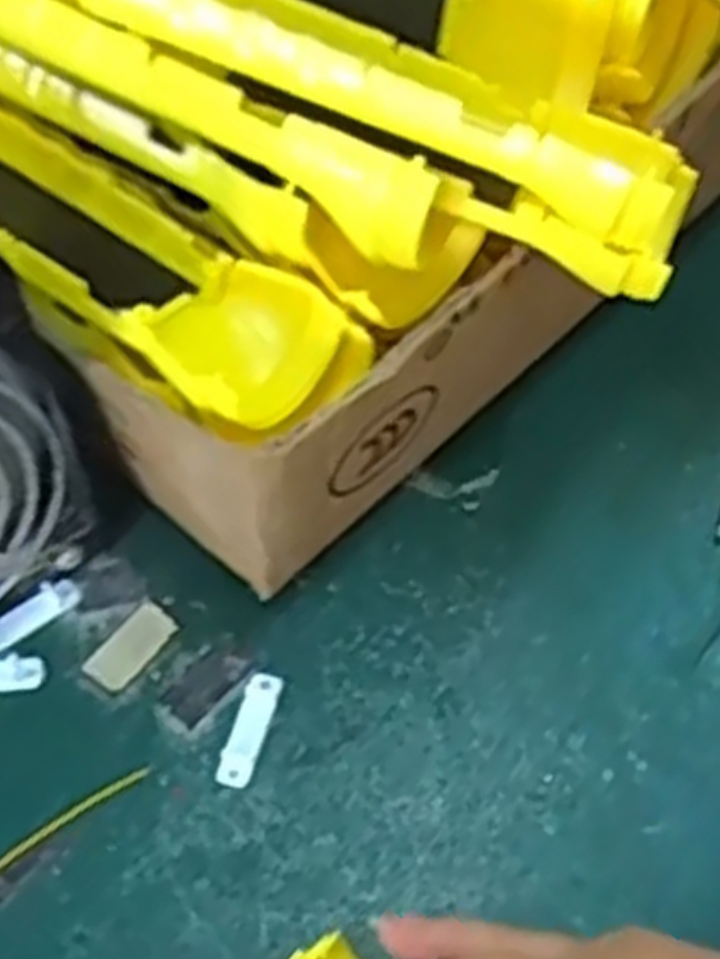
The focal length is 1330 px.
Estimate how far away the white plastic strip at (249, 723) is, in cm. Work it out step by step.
Edge pixels: (268, 673), (228, 789)
Physical size ≈ 3.8 cm
Size in pixels = √((268 − 228)² + (789 − 673)²) = 123 px
Distance = focal length × physical size ÷ size in pixels = 1330 × 3.8 ÷ 123 = 41.1 cm
